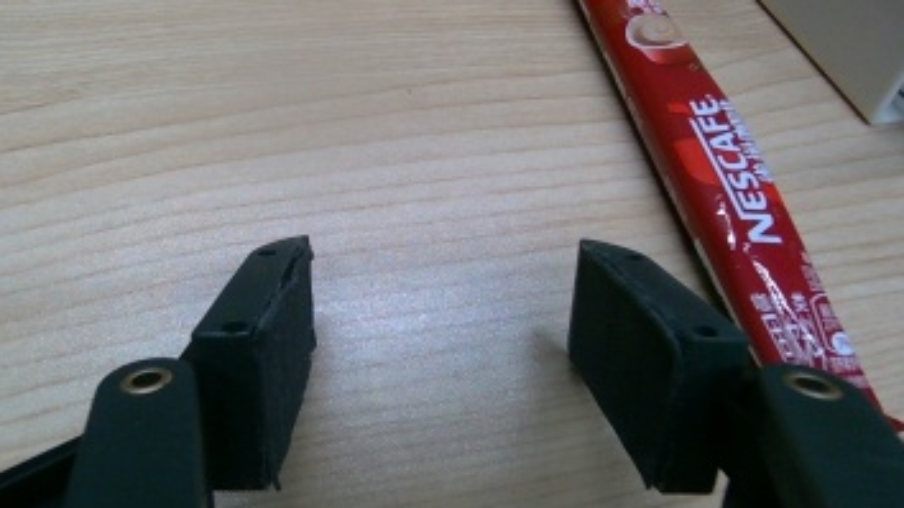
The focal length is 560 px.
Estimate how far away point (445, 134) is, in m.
0.140
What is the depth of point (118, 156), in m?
0.132
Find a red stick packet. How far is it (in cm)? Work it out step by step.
Location: (695, 139)
Edge pixels: (672, 198), (758, 155)
Span in the image = √((758 - 672)² + (198 - 155)²) = 96 px
True span ≈ 2.1 cm
Distance from the camera = focal length · true span / span in the image = 560 · 2.1 / 96 = 12.2 cm
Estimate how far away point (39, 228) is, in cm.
12.1
